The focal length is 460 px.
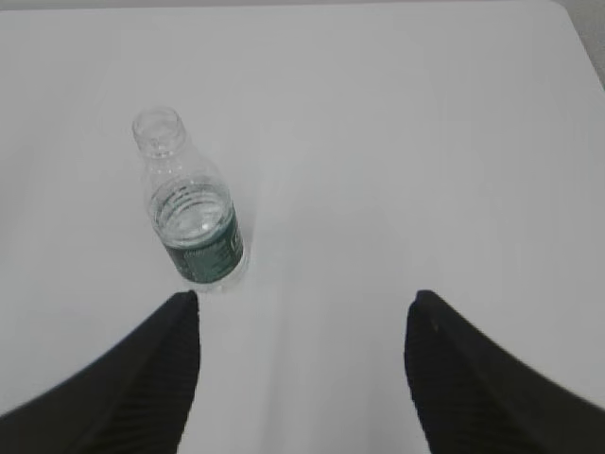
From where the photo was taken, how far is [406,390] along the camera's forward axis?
0.348 metres

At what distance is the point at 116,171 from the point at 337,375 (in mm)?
306

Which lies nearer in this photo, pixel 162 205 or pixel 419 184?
pixel 162 205

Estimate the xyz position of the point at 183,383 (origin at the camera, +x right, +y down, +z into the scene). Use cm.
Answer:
(-2.7, 3.9, 10.4)

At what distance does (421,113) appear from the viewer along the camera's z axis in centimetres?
51.4

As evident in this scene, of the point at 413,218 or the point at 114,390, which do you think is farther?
the point at 413,218

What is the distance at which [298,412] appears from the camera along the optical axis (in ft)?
1.124

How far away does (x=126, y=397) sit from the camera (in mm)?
73

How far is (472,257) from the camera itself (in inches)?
16.09

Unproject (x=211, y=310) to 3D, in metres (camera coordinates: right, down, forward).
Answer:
(-0.079, 0.085, 0.393)

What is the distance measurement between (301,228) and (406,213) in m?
0.101

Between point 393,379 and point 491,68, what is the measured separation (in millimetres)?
387

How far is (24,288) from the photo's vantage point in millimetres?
412

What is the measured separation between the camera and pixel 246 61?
58.2 cm

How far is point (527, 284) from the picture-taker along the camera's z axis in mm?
392

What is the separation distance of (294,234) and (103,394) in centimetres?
36.1

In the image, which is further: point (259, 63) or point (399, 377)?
point (259, 63)

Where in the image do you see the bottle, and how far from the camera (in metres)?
(191, 213), 0.322 metres
